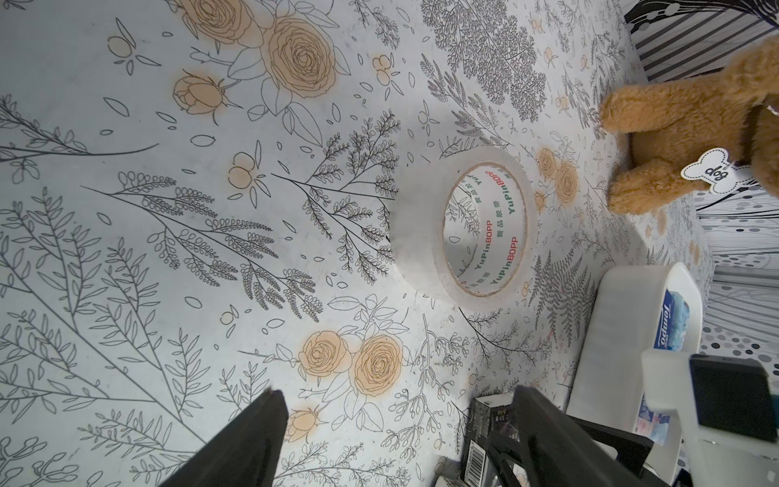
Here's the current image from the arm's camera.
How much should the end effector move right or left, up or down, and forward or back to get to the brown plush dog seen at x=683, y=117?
0.30 m right, 0.07 m up and 0.25 m forward, gripper frame.

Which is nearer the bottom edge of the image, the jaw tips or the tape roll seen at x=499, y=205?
The jaw tips are nearer the bottom of the image than the tape roll seen at x=499, y=205.

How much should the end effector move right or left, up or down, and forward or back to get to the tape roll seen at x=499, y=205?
0.08 m right, 0.02 m up and 0.14 m forward, gripper frame.

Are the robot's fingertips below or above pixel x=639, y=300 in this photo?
In the photo, the robot's fingertips are below pixel x=639, y=300.

